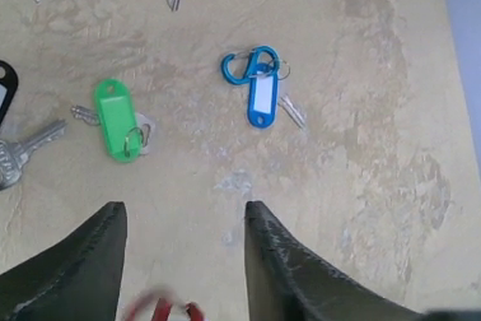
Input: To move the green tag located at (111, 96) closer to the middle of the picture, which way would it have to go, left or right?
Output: right
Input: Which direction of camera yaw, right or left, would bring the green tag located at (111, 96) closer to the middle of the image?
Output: left
